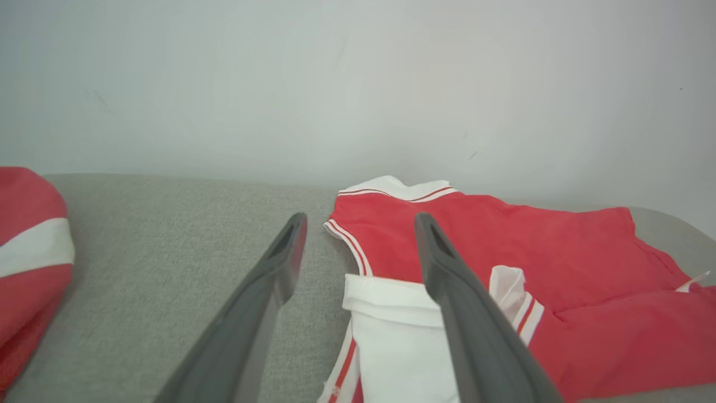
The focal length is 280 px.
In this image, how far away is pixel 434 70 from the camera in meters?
0.397

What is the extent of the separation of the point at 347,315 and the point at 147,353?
0.114 meters

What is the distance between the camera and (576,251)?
0.278 metres

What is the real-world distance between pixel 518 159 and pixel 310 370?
0.523 meters

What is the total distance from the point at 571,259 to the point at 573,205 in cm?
44.3

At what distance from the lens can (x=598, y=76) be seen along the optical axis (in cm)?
44.7

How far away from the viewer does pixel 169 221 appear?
22.8cm

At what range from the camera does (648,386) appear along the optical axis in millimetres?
164

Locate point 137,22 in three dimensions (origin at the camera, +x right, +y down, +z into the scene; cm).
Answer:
(-25.2, -19.9, 30.5)

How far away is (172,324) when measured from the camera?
158 mm

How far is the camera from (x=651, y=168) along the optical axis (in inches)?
23.62

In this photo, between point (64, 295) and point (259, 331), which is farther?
point (64, 295)

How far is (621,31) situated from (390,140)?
406 mm

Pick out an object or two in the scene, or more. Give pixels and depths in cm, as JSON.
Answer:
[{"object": "sleeve", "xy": [391, 325], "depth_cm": 16.2}]

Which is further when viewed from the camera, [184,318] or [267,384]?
[184,318]

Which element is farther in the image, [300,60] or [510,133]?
[510,133]

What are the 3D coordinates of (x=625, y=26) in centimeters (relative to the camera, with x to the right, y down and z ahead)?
(42.5, -26.5, 40.4)

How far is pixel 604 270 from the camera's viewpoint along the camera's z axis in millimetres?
260
